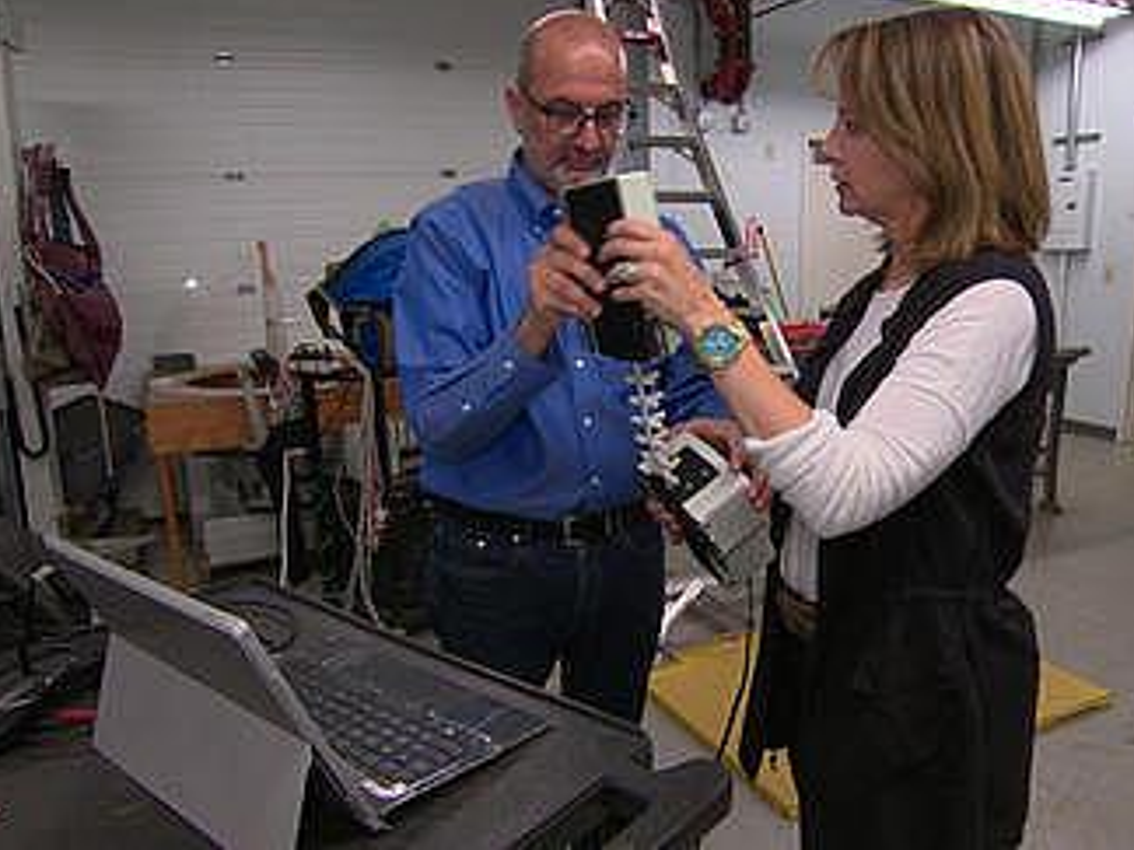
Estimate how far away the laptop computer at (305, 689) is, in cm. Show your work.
Edge pixels: (48, 542), (485, 765)
Actual size ≈ 35.3 cm
Apparent size = √((485 − 48)² + (765 − 542)²) = 491 px
Focal length ≈ 880 px
Distance from the camera = focal length × actual size / apparent size = 880 × 35.3 / 491 = 63.3 cm
